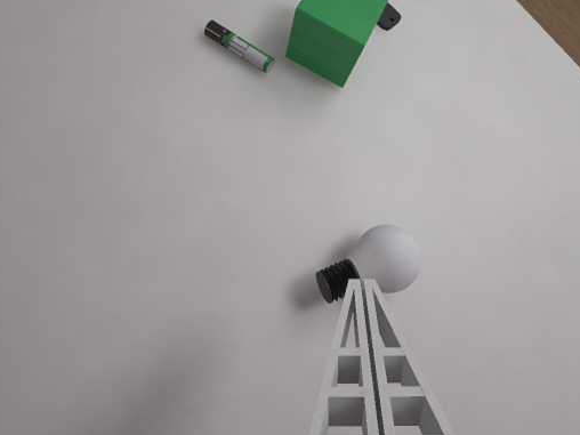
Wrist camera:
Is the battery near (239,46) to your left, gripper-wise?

Yes

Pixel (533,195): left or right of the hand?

Right

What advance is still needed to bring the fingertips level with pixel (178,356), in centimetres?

2.5 centimetres

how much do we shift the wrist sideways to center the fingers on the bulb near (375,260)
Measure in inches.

0.5 inches right

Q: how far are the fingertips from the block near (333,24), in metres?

0.144 metres

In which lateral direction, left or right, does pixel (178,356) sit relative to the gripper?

Left

